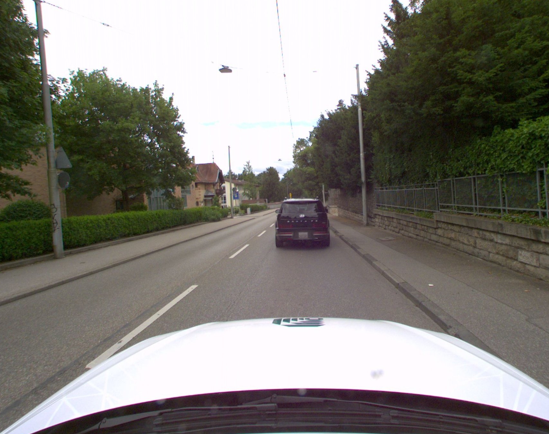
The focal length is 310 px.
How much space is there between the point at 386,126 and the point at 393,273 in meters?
4.34

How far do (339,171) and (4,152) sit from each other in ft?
50.4

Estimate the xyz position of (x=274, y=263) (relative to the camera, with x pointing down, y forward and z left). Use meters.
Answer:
(1.15, 8.02, -0.02)

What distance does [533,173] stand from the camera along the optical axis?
4.79 metres

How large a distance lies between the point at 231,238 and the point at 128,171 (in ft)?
49.2

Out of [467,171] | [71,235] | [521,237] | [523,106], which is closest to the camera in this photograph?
[521,237]

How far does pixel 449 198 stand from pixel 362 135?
10.6m

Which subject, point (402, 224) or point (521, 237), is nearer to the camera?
point (521, 237)

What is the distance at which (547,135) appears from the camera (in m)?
4.34

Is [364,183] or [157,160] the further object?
[157,160]

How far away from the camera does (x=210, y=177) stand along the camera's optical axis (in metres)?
65.9

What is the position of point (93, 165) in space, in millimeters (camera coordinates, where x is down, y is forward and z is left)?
(-3325, 20558, 11495)

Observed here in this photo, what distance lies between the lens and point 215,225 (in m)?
26.8

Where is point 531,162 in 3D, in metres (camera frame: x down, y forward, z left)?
(-0.87, 4.71, -4.15)

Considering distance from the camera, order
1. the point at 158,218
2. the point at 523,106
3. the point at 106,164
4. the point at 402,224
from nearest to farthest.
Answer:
1. the point at 523,106
2. the point at 402,224
3. the point at 158,218
4. the point at 106,164

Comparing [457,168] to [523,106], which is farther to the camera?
[457,168]

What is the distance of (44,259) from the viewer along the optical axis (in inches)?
433

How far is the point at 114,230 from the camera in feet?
51.2

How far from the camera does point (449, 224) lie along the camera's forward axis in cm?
754

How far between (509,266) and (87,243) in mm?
14643

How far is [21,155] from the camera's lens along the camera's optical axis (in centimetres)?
1050

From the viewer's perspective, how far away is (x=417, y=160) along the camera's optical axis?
9.38 metres

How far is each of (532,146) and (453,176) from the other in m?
2.74
